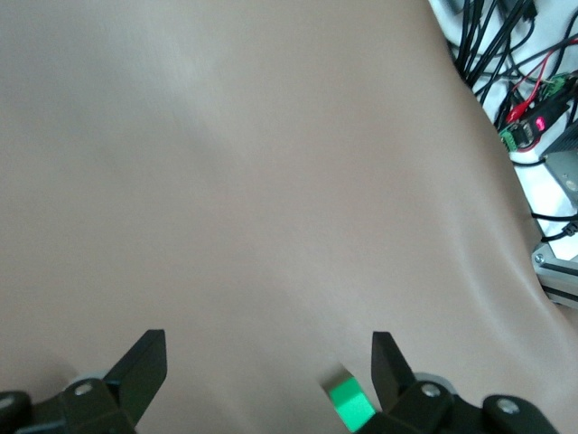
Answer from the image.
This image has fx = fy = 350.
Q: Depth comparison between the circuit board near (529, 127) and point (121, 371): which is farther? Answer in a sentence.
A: Between point (121, 371) and the circuit board near (529, 127), the one that lies farther from the camera is the circuit board near (529, 127).
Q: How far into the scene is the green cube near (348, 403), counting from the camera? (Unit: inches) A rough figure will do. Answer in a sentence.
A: The camera sees the green cube near (348, 403) at a depth of 16 in.
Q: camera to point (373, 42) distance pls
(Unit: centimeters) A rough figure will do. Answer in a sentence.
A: Point (373, 42) appears at a camera distance of 39 cm.
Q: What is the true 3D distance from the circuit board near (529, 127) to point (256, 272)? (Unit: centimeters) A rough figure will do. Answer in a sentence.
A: From the circuit board near (529, 127) to point (256, 272) it is 38 cm.
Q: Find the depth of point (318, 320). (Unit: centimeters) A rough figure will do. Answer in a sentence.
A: The estimated depth of point (318, 320) from the camera is 41 cm.
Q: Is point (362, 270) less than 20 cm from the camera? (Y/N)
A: N
